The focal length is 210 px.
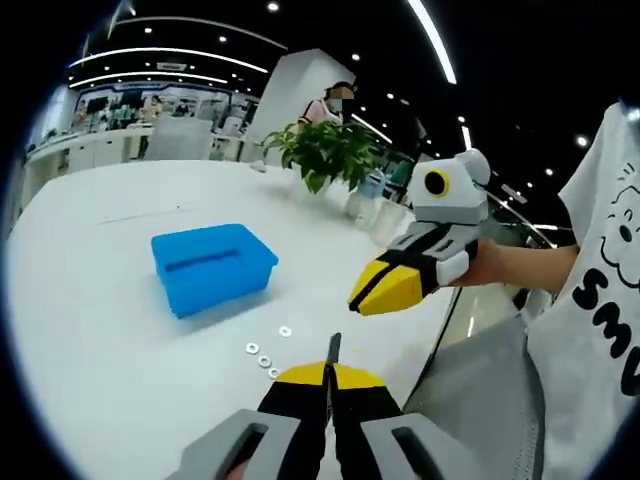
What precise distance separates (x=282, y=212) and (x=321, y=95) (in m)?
2.615

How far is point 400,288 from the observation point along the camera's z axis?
0.138 m

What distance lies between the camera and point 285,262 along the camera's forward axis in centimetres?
40.4

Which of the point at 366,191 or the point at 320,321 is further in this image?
the point at 366,191

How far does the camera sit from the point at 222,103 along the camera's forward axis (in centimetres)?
319.1

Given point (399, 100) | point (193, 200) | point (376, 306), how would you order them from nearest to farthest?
point (376, 306) < point (193, 200) < point (399, 100)

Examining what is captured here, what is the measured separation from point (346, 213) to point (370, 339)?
24.26 inches

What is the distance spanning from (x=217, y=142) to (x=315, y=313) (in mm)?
3970

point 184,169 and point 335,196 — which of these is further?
point 335,196

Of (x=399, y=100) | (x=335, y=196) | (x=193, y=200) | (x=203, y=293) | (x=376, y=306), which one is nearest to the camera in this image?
(x=376, y=306)

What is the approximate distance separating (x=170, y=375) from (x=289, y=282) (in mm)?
247

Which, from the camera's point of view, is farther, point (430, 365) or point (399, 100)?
point (399, 100)

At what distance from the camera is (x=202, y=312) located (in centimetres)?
23.5

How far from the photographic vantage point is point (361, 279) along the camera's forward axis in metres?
0.163

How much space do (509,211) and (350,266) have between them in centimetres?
559.4

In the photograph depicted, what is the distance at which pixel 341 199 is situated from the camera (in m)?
1.035

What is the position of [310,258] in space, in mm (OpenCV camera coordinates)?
(-45, -3, 453)

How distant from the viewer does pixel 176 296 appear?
0.619 ft

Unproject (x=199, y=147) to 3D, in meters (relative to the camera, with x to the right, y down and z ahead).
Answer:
(-0.955, -0.813, 1.147)

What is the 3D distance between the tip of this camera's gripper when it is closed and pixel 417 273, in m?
0.078

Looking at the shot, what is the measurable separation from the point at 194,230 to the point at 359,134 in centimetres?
60.5

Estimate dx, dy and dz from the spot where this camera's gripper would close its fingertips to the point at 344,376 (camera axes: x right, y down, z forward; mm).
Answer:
(3, -3, -25)

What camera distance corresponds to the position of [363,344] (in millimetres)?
302

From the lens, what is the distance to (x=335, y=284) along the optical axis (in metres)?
0.408

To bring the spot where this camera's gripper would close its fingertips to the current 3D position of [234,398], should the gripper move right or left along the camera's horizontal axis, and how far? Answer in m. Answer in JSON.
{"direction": "left", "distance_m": 0.103}

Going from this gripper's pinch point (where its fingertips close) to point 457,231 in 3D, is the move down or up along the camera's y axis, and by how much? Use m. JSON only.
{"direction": "up", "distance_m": 0.085}

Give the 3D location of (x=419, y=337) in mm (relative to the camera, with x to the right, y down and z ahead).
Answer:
(168, 149, 361)
